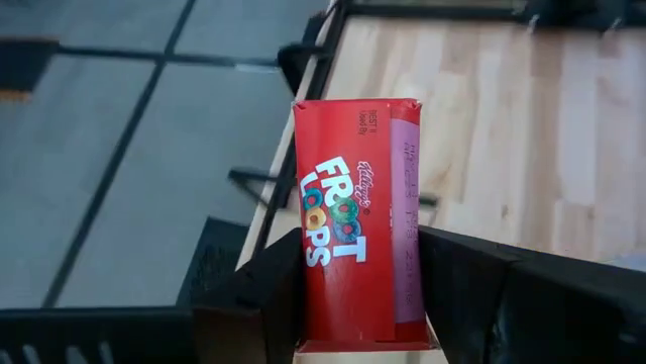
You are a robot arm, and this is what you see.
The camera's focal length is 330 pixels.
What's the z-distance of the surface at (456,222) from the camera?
43.8 cm.
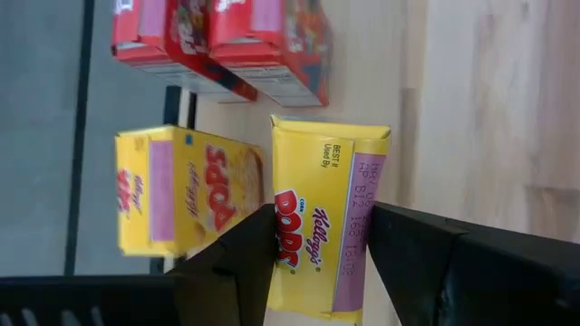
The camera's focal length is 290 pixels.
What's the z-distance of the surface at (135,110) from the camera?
141.8 cm.
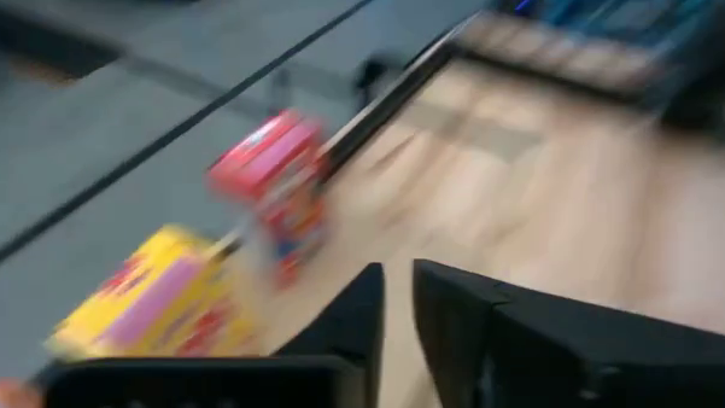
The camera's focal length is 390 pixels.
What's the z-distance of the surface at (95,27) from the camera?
259.5 cm.
